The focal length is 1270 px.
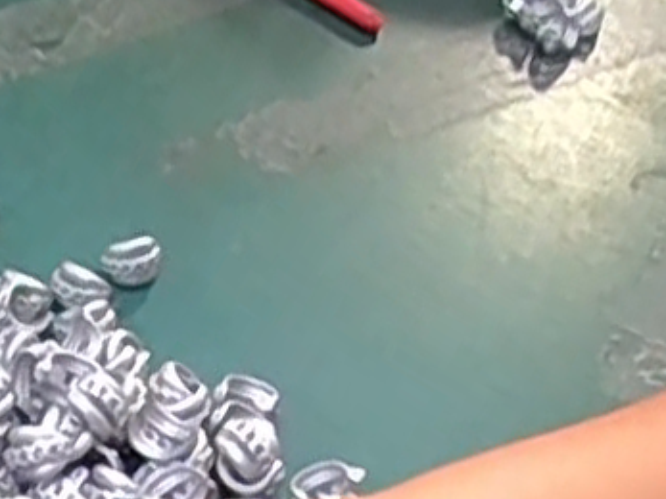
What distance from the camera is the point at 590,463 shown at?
0.249 metres

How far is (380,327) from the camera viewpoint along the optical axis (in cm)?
38.2

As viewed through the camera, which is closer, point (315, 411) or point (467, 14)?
point (315, 411)

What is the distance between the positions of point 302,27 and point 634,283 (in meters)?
0.164

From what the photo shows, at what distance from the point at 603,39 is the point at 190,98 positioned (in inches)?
6.39

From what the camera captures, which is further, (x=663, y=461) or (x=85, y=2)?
(x=85, y=2)

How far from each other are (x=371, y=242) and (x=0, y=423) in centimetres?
14.0

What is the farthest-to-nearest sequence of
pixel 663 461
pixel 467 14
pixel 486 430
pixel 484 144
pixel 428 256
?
pixel 467 14, pixel 484 144, pixel 428 256, pixel 486 430, pixel 663 461

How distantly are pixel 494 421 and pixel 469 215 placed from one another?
8.4cm

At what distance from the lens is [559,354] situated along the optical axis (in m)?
0.378

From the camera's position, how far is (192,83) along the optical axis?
0.458m

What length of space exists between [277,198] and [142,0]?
123 mm

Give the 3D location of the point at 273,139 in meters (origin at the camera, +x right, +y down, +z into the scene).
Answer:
(-0.020, -0.038, 0.438)

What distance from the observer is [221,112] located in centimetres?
44.8

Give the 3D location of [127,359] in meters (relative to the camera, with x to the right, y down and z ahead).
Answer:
(-0.056, 0.030, 0.343)

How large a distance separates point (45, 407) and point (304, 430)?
0.075 meters

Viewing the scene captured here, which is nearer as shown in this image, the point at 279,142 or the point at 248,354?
the point at 248,354

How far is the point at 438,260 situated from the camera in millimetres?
402

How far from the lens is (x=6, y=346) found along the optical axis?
0.339m

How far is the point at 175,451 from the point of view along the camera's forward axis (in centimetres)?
32.0

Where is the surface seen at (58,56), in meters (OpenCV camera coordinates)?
(-0.100, -0.070, 0.460)

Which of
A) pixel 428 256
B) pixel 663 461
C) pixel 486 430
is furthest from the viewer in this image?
pixel 428 256

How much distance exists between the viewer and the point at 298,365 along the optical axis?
37.0 centimetres
